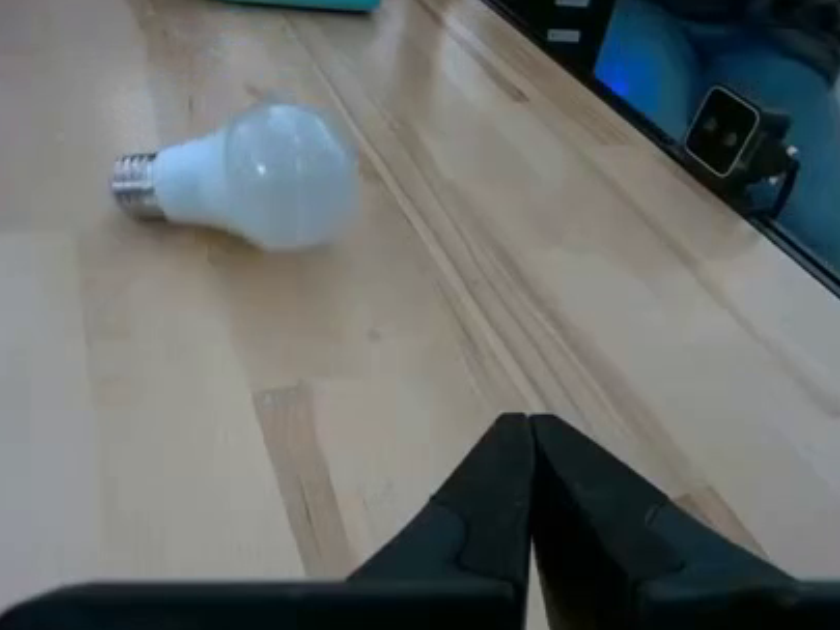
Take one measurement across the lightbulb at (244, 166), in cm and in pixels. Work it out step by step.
Actual span ≈ 7.6 cm
Edge pixels: (168, 148), (355, 194)
Span in the image = √((355 - 168)² + (194 - 148)²) = 193 px
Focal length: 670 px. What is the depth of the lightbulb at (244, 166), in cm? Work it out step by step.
Depth = focal length × actual span / span in the image = 670 × 7.6 / 193 = 26.4 cm
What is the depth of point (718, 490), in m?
0.235
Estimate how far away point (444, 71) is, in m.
0.465
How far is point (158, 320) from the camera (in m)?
0.239
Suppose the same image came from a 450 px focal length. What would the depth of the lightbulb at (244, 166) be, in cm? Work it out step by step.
Depth = focal length × actual span / span in the image = 450 × 7.6 / 193 = 17.7 cm
